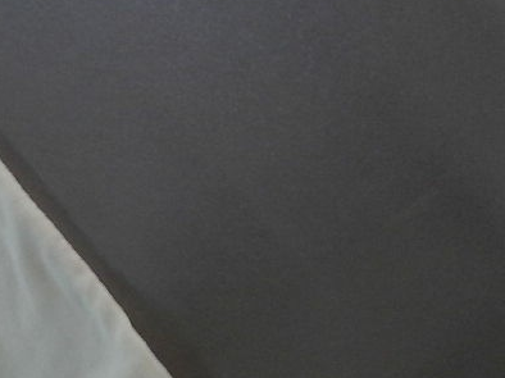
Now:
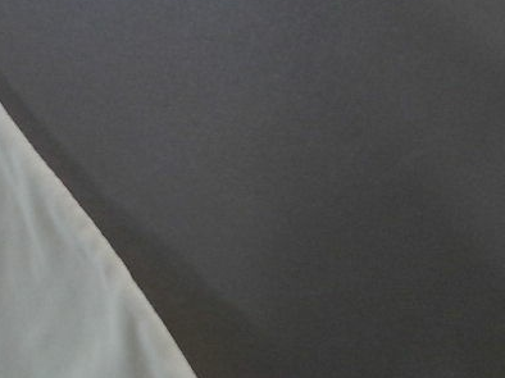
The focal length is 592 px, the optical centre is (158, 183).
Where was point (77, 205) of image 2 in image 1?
[69, 249]
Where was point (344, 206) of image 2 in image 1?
[356, 250]
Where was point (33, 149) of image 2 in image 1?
[22, 189]
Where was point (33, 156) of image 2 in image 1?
[22, 197]
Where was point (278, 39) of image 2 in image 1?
[282, 68]
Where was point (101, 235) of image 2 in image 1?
[96, 281]
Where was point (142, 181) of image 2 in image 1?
[139, 223]
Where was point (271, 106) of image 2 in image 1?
[275, 142]
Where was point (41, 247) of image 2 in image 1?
[32, 295]
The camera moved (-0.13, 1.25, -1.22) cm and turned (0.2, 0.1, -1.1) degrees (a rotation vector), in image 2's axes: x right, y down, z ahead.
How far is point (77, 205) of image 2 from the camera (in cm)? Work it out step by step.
In image 1: (69, 249)
Lens distortion: small
Without the rotation = (69, 249) rotated by (-0.2, -0.1, 1.1) degrees = (67, 249)
Parallax in y = 249 − 205 = 44 px
Pixels from centre = 249 − 183 = 66 px
Depth = (focal length × move down − pixels from centre × move ahead) / parallax = (592 × 1.25 − 66 × (-1.22)) / 44 = (740 − (-80.52)) / 44 = 820.52 / 44 = 18.6 cm
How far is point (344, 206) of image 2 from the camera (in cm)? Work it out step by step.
In image 1: (356, 250)
Lens distortion: small
Without the rotation = (356, 250) rotated by (-0.2, -0.1, 1.1) degrees = (354, 256)
Parallax in y = 256 − 206 = 50 px
Pixels from centre = 256 − 183 = 73 px
Depth = (focal length × move down − pixels from centre × move ahead) / parallax = (592 × 1.25 − 73 × (-1.22)) / 50 = (740 − (-89.06)) / 50 = 829.06 / 50 = 16.6 cm
